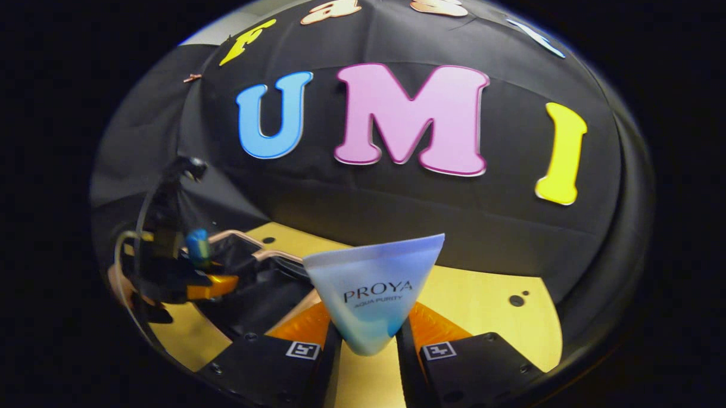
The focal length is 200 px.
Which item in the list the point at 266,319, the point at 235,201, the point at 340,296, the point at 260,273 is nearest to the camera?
the point at 340,296

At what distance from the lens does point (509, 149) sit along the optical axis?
1.045 feet

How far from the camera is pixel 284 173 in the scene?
588 mm

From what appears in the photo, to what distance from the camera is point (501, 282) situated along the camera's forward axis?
0.422 meters

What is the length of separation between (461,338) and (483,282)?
51.6 centimetres

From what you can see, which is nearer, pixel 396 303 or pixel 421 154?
pixel 396 303

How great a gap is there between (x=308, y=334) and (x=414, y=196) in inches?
16.89

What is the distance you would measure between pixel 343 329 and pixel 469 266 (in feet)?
1.825

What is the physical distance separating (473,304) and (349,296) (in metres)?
0.470

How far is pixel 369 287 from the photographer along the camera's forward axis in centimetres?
7.6

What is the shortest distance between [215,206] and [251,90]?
57.9cm

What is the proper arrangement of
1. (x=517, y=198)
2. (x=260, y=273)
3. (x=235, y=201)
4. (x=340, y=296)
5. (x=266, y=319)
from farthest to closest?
(x=235, y=201)
(x=260, y=273)
(x=517, y=198)
(x=266, y=319)
(x=340, y=296)

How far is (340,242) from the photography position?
2.191 ft

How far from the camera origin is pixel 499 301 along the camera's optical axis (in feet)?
1.136

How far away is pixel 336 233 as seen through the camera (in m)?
0.645

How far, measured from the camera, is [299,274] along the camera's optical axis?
0.446m

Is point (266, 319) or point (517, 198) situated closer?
point (266, 319)

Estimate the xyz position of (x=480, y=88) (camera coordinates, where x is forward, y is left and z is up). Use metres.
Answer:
(0.291, -0.260, 0.304)

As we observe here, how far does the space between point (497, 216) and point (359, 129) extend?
42.8cm

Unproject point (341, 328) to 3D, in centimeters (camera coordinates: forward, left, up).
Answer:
(8.7, 1.3, -8.1)

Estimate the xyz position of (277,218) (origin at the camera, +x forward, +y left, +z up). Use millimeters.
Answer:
(736, 359, -64)

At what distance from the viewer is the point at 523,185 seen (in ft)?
1.089
